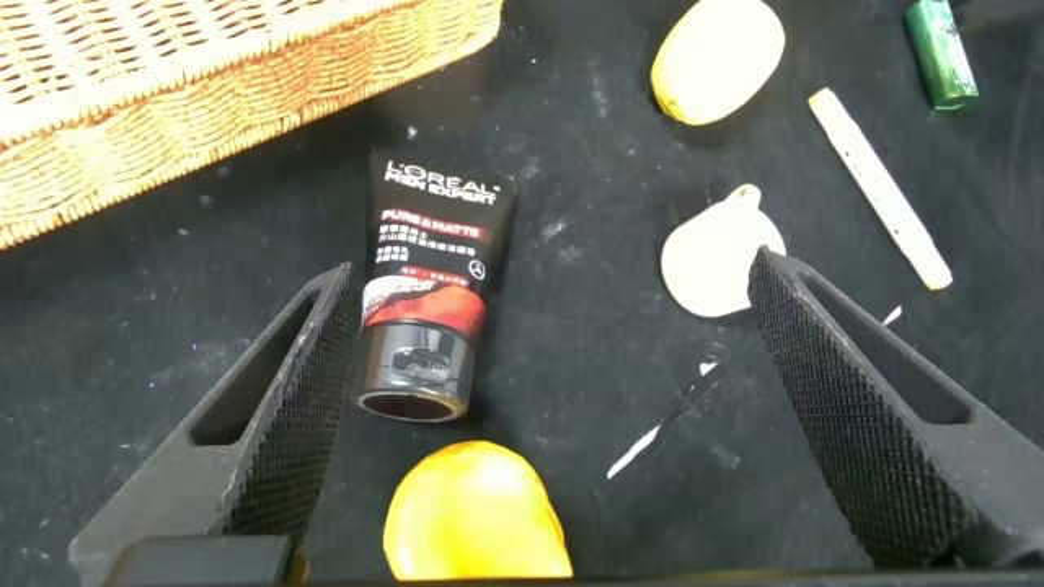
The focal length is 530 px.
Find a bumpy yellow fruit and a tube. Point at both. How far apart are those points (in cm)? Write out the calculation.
Bumpy yellow fruit: pixel (473, 529), depth ≈ 17.9 cm
Tube: pixel (441, 209), depth ≈ 24.8 cm
Gap across the image ≈ 12.1 cm
Depth gap = 24.8 − 17.9 = 6.9 cm
Distance = √(gap across the image² + depth gap²) = √(12.1² + 6.9²) = 13.9 cm
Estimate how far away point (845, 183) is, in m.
0.35
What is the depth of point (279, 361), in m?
0.09
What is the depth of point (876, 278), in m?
0.34
